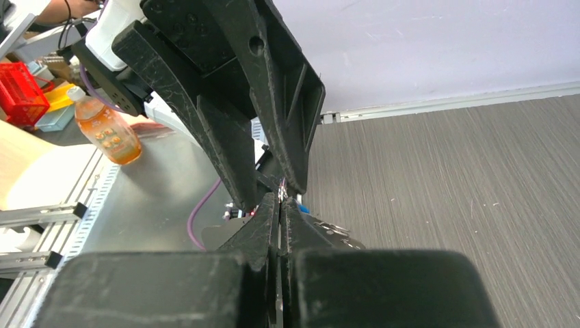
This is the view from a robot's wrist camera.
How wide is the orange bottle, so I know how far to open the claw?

Width-wise, the orange bottle comes in at 0.3 feet.

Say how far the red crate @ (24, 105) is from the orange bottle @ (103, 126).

The vector from the red crate @ (24, 105) to the orange bottle @ (103, 126) has a length of 7.8 feet.

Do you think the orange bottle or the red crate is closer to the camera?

Of the orange bottle and the red crate, the shallower in depth is the orange bottle.

